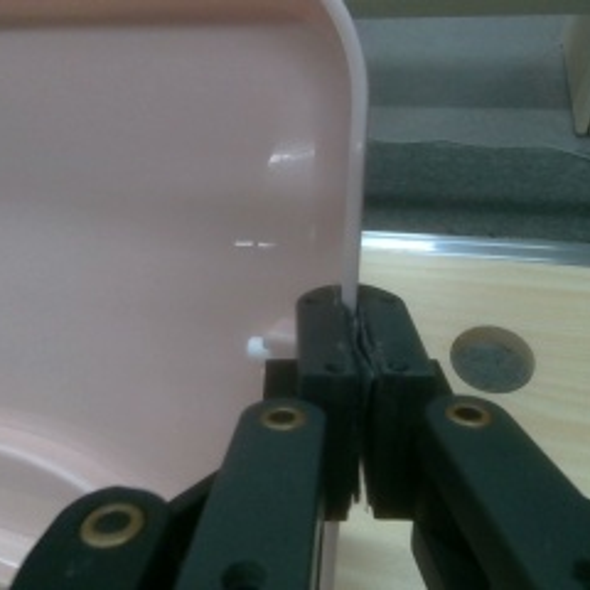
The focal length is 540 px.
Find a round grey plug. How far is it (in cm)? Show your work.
Position in the image: (492, 360)
Endpoints: (451, 358), (534, 358)
Apparent size = 534 - 451 = 83 px
Real size ≈ 5.0 cm
Depth = focal length · real size / apparent size = 540 · 5.0 / 83 = 32.5 cm
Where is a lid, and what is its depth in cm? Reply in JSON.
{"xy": [60, 185], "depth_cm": 17.2}
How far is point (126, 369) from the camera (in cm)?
17.3
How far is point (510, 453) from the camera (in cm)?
6.2
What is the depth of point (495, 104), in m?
1.613
